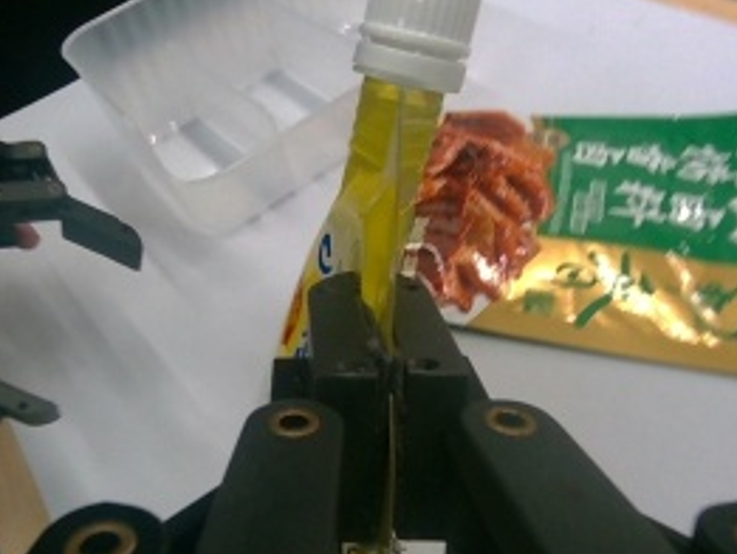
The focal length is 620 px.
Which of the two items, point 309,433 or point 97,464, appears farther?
point 97,464

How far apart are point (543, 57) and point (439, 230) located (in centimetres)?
18.2

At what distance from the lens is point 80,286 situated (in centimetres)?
35.5

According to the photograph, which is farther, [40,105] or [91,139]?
[40,105]

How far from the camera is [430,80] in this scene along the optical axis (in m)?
0.091

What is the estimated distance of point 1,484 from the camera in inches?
11.15

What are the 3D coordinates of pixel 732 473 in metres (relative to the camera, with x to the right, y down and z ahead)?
(0.139, 0.076, 0.248)

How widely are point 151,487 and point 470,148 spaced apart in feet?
0.832

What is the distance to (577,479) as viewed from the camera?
63 millimetres

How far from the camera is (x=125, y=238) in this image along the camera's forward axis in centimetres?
26.0

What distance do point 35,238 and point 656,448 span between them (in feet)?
0.930

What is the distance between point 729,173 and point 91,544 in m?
0.361

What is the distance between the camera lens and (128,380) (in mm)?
310

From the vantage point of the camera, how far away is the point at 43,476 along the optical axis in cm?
28.1

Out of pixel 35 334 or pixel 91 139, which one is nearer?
pixel 35 334

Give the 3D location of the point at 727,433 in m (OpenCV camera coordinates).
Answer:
(0.142, 0.063, 0.258)

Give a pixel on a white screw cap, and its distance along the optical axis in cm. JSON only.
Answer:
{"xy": [419, 4], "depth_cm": 8.9}

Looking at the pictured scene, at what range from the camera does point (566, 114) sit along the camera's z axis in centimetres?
39.5
